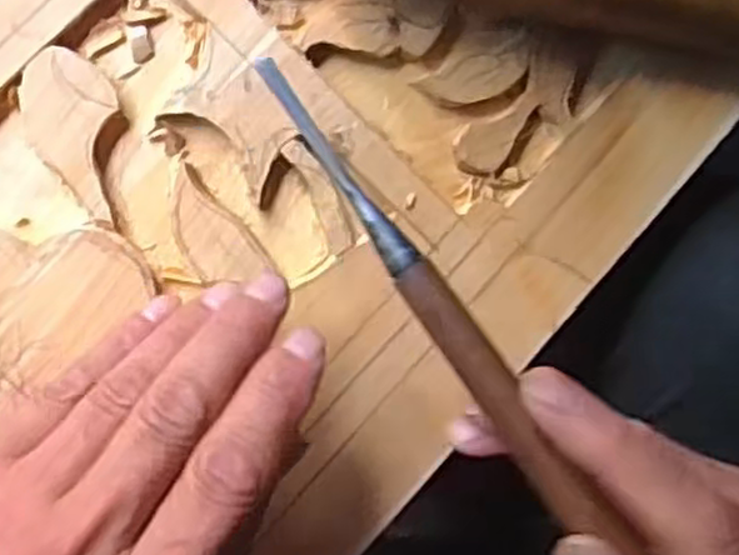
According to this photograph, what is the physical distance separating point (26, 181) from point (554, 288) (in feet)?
0.643

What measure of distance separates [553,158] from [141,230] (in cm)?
15.5

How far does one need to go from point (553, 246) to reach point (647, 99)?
6.7 cm

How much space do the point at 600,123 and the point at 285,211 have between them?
0.408 ft

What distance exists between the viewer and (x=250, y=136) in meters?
0.312

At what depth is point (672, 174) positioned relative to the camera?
348 millimetres

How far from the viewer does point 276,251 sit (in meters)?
0.325

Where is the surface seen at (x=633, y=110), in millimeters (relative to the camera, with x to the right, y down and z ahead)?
(99, -64, 344)

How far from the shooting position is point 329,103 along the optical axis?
31.7cm

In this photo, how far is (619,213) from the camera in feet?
1.134

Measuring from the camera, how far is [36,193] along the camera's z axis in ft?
0.997

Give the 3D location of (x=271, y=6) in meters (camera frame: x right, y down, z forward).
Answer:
(-0.036, -0.099, 0.315)

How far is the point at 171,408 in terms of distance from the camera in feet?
0.810

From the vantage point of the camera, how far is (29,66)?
29.3 centimetres

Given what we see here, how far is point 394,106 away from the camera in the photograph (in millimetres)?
331

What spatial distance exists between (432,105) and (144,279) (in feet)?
0.404

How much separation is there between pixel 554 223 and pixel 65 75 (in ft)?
0.609

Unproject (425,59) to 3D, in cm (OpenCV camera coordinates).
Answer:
(2.1, -8.2, 33.2)
